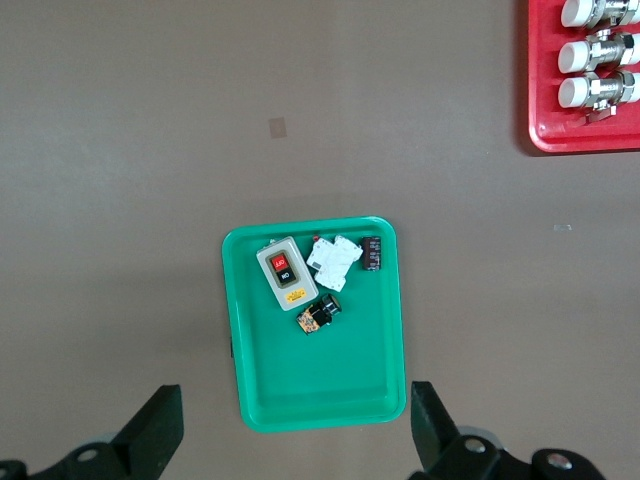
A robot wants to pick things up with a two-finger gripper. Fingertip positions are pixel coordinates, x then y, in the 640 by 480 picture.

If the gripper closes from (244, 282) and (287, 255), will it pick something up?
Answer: No

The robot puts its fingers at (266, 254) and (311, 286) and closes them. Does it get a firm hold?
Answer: No

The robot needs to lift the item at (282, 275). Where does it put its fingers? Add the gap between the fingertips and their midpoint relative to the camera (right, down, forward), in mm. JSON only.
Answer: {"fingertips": [[265, 281], [312, 259]], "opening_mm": 79, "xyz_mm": [-52, 40, 593]}

